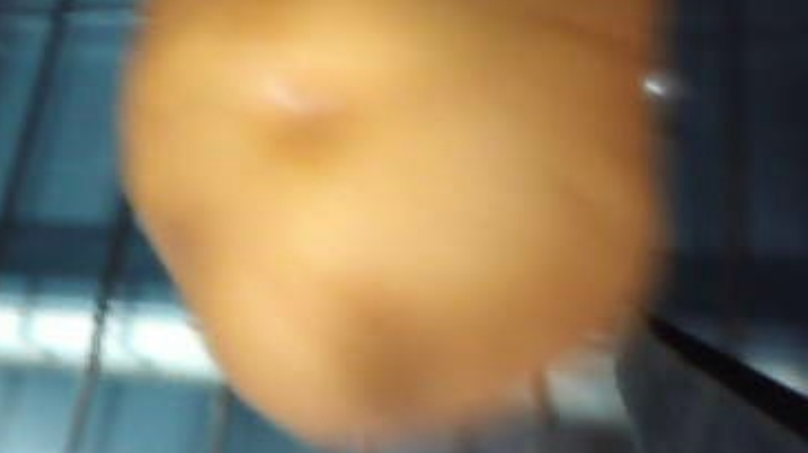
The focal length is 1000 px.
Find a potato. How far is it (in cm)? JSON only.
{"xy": [391, 118], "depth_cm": 9.4}
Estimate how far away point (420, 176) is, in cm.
9.3
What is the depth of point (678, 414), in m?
0.118
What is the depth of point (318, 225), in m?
0.094
